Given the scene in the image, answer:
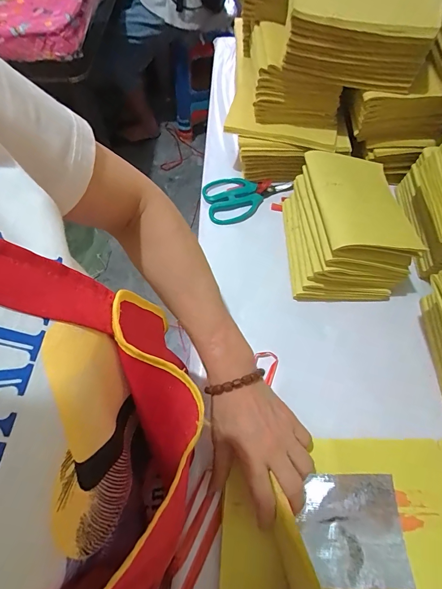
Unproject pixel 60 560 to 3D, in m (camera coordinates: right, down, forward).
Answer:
(-0.062, 0.103, 0.129)

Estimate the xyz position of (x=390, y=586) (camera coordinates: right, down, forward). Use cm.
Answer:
(15.1, 26.0, 29.8)

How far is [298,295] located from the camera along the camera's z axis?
429 millimetres

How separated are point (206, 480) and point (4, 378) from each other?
0.901ft

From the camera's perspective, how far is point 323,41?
384 mm

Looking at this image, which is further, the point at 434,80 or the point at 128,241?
the point at 434,80

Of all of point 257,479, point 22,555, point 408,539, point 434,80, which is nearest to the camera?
point 22,555

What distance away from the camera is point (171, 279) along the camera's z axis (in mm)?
325

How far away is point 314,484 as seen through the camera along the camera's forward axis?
1.088 ft

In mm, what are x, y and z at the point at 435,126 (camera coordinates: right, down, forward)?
(290, -227, 453)

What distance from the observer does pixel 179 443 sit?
213mm

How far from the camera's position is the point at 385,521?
0.322 meters

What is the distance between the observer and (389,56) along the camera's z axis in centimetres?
38.9

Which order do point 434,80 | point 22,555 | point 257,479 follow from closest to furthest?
point 22,555 < point 257,479 < point 434,80

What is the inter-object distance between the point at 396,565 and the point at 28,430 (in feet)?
1.162

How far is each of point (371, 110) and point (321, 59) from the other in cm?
9.5

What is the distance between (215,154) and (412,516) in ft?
1.844

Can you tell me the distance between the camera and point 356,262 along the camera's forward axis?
1.245ft

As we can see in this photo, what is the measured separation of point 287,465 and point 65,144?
0.310m

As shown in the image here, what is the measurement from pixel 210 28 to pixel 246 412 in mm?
1697

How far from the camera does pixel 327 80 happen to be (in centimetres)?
43.0

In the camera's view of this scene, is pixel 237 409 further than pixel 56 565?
Yes
